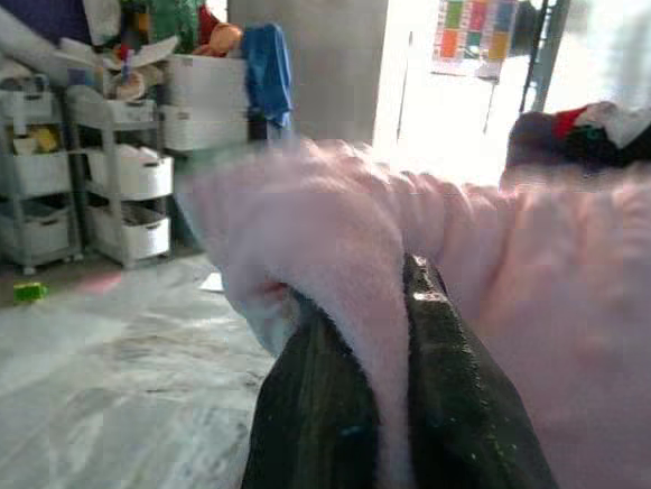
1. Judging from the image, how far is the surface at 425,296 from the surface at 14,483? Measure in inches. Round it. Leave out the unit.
53
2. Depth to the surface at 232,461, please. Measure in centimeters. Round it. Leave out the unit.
116
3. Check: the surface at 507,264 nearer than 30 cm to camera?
yes
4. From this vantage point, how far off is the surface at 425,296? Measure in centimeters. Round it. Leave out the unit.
7
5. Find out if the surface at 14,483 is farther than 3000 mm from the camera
no
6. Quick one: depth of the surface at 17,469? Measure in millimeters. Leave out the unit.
1106
